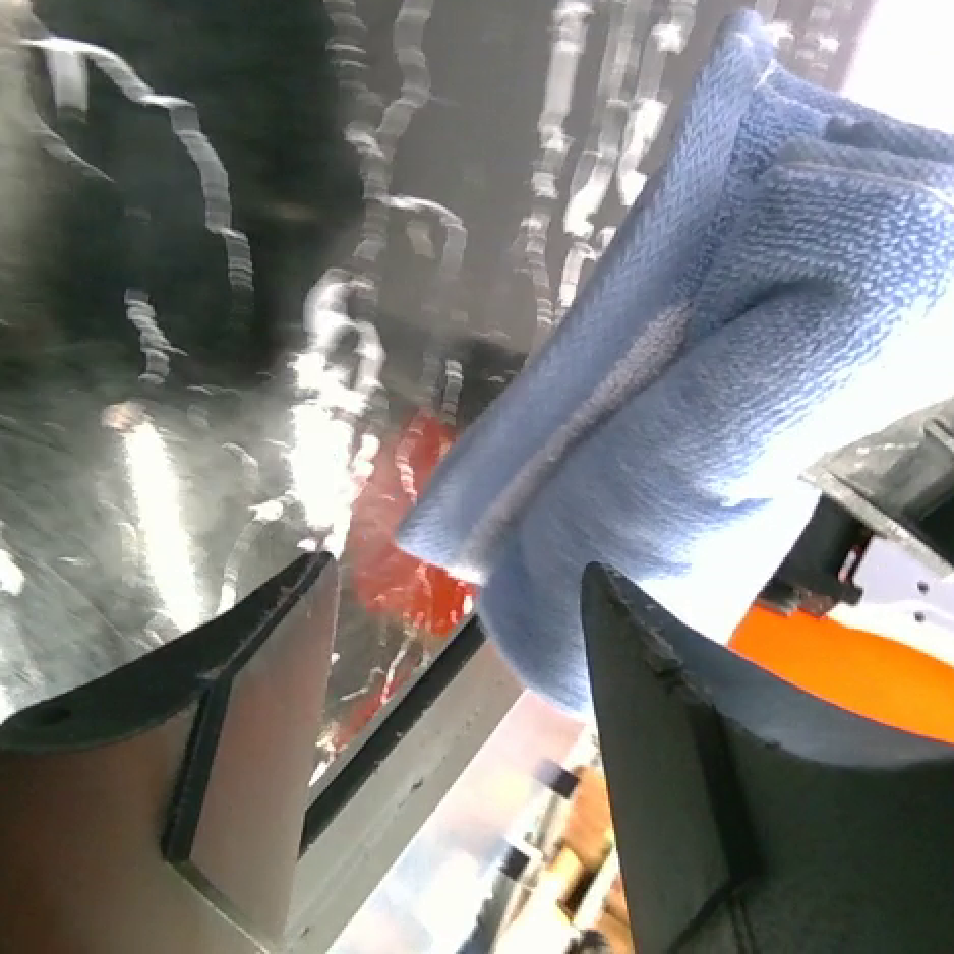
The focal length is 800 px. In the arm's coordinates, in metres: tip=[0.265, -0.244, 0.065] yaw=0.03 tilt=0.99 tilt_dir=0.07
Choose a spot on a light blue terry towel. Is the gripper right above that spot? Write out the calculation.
Light blue terry towel: pixel (826, 263)
Where the gripper would land: (227, 446)
Error right in the image ≈ 0.048 m
Error up in the image ≈ 0.057 m
Image right, in the arm's axes = (cos(yaw), sin(yaw)) = (cos(0.03), sin(0.03)) = (1.000, 0.030)
Image up, in the arm's axes = (-sin(yaw), cos(yaw)) = (-0.030, 1.000)
Move = error right · image right + error up · image up = 0.048 · (1.000, 0.030) + 0.057 · (-0.030, 1.000) = (0.046, 0.058) m
New position = tip + move = (0.265, -0.244) + (0.046, 0.058) = (0.311, -0.186) m
Length of the move = √(0.046² + 0.058²) = 0.074 m
Lined up (within 0.02 m)? 0.074 ≥ 0.02, so no
